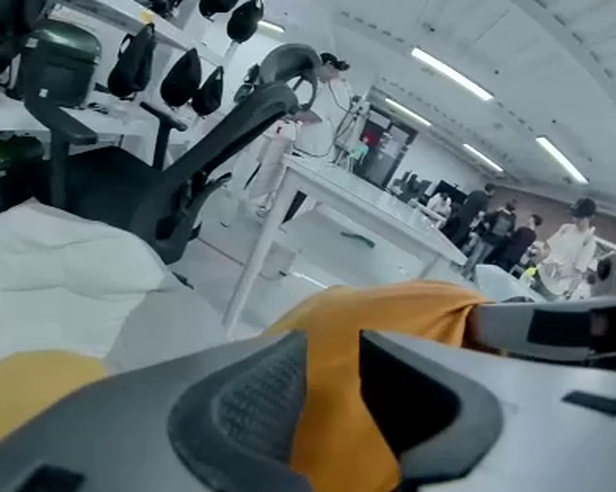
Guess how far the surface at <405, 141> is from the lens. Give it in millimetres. 4303 mm
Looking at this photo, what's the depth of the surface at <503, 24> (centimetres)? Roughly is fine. 126 cm
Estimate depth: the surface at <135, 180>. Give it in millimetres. 786 mm
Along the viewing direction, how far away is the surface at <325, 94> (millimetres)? 1503 mm
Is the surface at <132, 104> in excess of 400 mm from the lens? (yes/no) Yes
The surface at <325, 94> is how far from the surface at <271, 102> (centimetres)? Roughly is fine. 133 cm
